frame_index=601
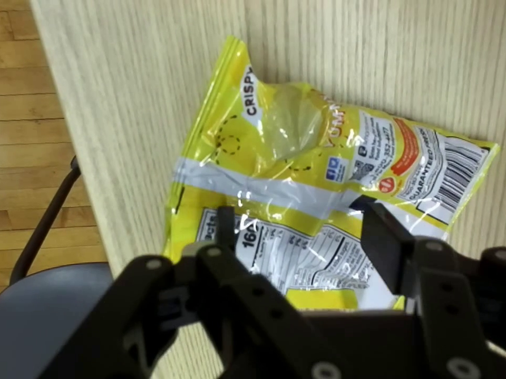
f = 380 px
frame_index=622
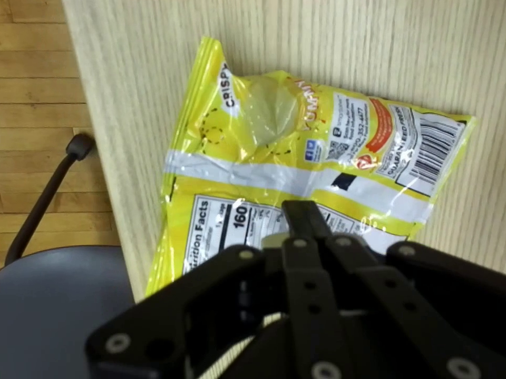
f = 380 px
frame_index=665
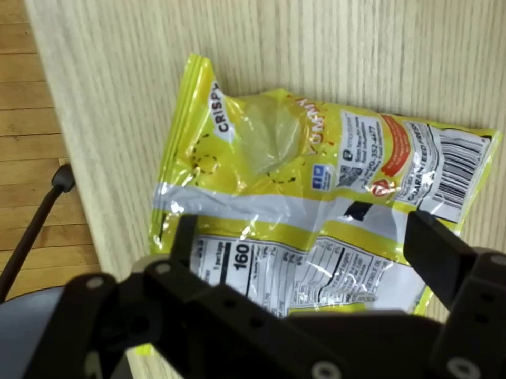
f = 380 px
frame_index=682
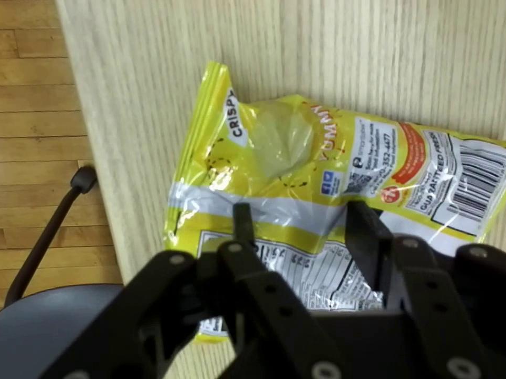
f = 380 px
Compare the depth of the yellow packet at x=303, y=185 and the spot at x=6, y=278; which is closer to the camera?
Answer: The yellow packet at x=303, y=185 sits closer.
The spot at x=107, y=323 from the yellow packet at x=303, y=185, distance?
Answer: 10.1 cm or so.
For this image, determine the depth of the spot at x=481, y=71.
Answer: Around 18.8 cm.
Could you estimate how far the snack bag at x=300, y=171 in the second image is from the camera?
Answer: Somewhere near 19.6 cm.
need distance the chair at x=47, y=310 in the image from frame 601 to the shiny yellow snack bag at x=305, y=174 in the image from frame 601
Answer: 53.5 cm or so.
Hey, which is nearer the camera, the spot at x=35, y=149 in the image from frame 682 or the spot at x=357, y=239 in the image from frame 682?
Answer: The nearer one is the spot at x=357, y=239 in the image from frame 682.
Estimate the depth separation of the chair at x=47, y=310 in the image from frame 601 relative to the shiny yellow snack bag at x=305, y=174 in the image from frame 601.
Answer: 38.2 cm more distance.
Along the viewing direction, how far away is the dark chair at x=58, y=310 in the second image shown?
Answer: It's 57.6 cm away.
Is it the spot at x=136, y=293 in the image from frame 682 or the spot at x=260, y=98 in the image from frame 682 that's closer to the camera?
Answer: The nearer one is the spot at x=136, y=293 in the image from frame 682.
